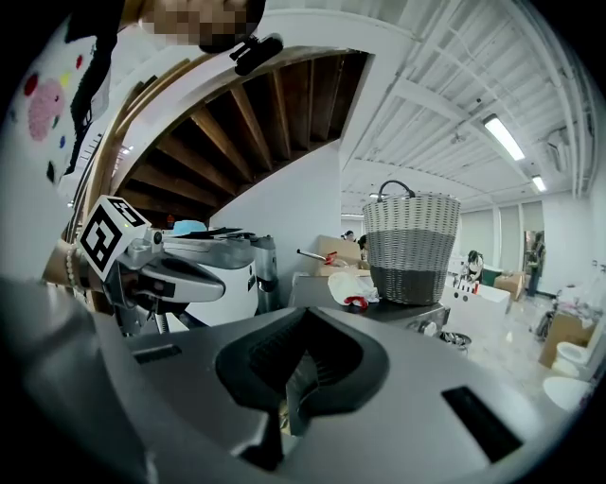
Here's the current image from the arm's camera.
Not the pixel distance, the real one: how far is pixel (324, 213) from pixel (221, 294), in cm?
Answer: 178.5
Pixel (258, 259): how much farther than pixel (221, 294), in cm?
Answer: 106.0
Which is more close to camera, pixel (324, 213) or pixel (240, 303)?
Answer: pixel (240, 303)
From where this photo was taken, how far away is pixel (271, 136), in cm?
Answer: 123.7
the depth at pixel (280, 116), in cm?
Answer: 96.7
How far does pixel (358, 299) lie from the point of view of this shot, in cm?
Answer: 48.4
